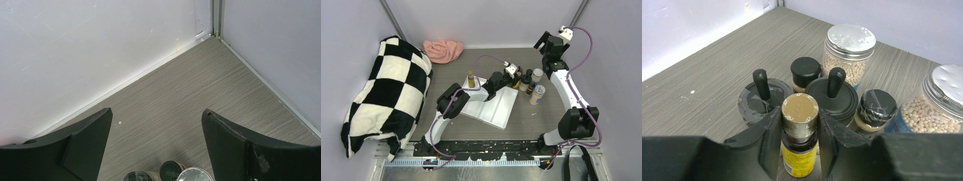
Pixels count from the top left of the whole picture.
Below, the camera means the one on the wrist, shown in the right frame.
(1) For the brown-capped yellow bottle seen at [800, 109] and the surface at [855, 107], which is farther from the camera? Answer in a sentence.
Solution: The surface at [855, 107] is farther.
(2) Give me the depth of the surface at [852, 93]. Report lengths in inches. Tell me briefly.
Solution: Approximately 7.4 inches.
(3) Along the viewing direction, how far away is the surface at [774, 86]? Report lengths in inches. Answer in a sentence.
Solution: I'd say 7.4 inches.
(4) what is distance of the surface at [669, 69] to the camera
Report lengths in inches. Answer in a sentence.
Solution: Its depth is about 14.1 inches.
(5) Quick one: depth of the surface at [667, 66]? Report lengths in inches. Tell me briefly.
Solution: 14.4 inches or so.
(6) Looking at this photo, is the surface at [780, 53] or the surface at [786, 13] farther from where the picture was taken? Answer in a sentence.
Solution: The surface at [786, 13] lies farther out.
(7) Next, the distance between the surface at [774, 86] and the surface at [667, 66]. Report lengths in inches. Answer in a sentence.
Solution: They're about 13.0 inches apart.
